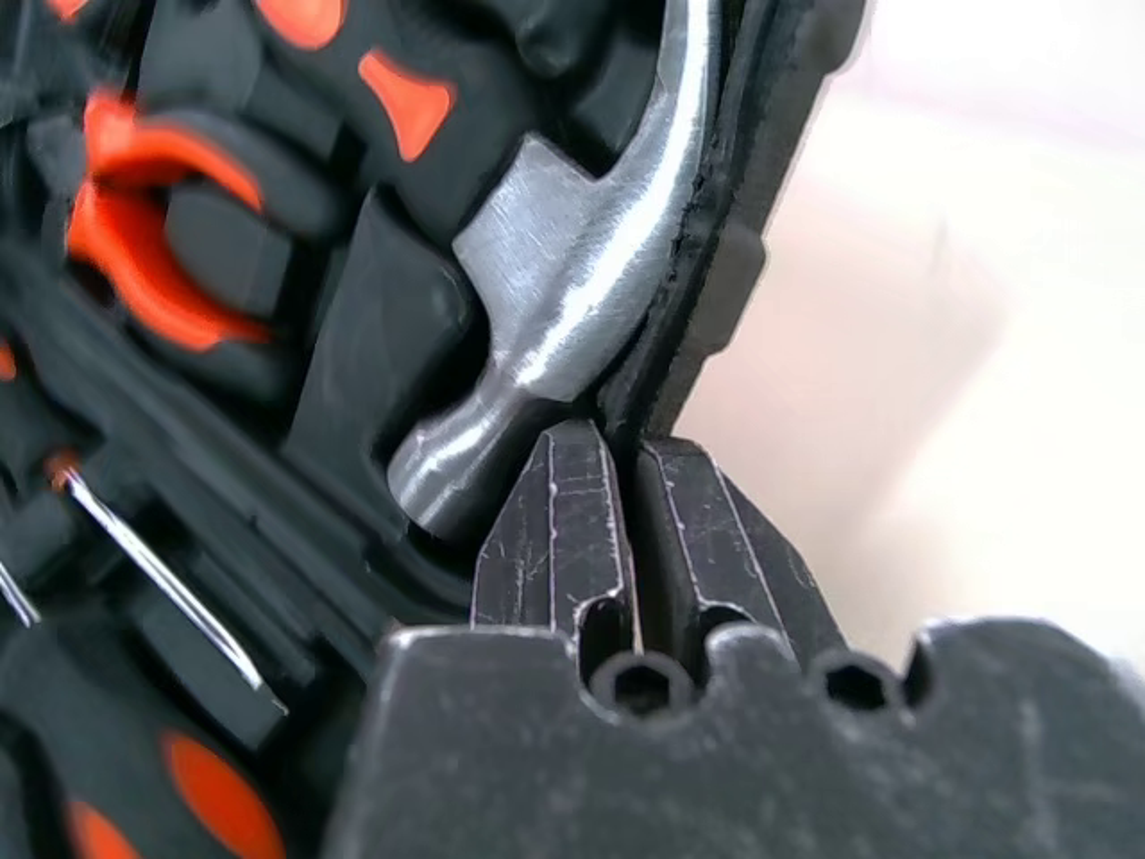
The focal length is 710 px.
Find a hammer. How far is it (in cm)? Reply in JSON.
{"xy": [573, 305], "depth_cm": 8.6}
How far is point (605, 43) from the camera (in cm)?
8.7
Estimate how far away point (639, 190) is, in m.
0.080
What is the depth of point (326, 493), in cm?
10.8
